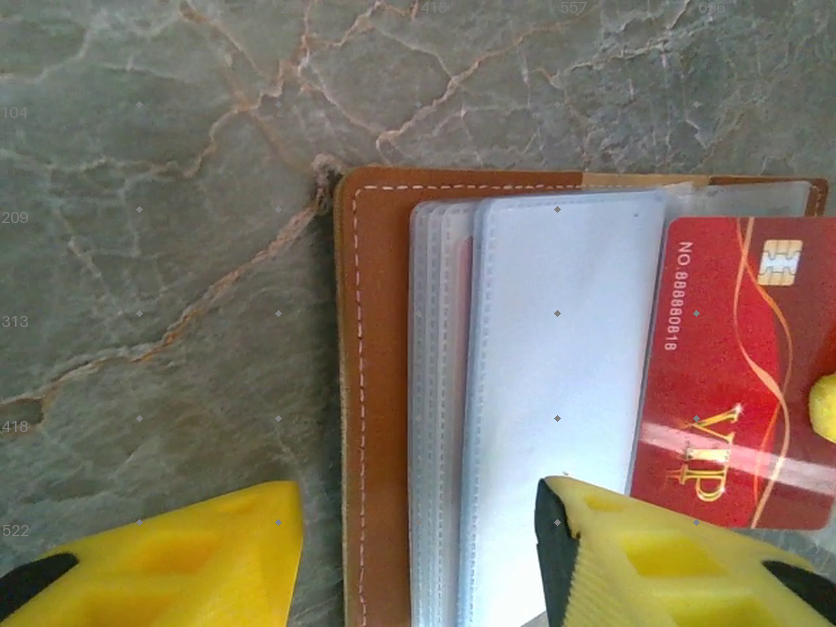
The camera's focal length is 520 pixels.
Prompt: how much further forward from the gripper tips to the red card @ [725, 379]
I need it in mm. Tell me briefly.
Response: Close to 38 mm.

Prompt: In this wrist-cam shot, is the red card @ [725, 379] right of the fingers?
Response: Yes.

